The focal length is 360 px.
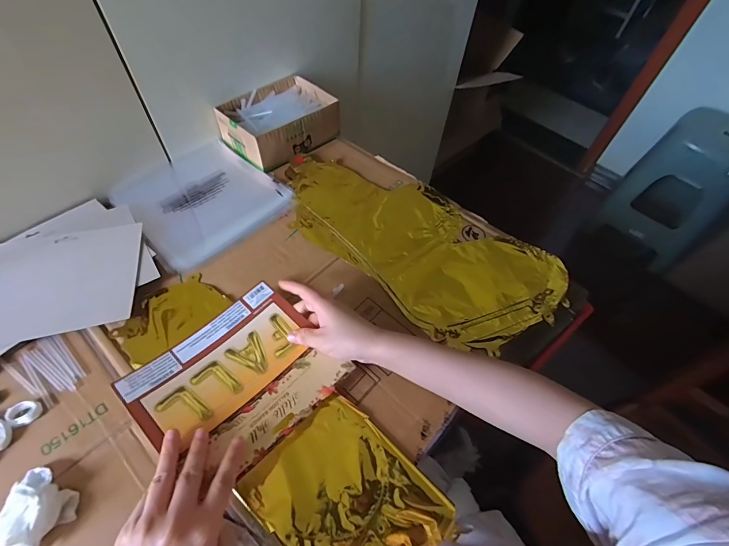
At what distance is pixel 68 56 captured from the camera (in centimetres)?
53.0

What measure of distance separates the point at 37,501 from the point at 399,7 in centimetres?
148.2

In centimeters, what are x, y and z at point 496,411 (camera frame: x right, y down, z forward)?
(13.6, 14.3, 37.1)

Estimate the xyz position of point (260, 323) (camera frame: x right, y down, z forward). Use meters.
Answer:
(-0.125, 0.061, 0.430)

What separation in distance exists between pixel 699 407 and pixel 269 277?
3.076 feet

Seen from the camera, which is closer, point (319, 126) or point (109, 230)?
point (109, 230)

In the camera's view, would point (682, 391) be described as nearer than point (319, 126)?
No

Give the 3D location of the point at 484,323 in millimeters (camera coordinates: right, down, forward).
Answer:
(163, 69, 487)

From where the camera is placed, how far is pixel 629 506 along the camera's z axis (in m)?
0.270

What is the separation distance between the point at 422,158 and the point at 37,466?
146.1 cm

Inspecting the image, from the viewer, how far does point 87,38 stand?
53.5 cm

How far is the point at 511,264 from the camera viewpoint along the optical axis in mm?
540

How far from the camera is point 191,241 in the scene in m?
0.529

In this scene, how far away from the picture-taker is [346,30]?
73.4 cm

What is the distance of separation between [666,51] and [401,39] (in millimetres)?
1125

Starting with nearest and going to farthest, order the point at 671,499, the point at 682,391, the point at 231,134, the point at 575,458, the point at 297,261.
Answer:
the point at 671,499, the point at 575,458, the point at 297,261, the point at 231,134, the point at 682,391

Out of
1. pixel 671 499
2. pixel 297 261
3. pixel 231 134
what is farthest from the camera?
pixel 231 134

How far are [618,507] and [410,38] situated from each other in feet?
4.616

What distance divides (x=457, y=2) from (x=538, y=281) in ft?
3.260

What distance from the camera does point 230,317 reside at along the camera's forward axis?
0.431m

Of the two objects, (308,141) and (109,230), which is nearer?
(109,230)

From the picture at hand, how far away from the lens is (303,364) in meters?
0.407

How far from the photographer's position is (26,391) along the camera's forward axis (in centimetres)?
39.5
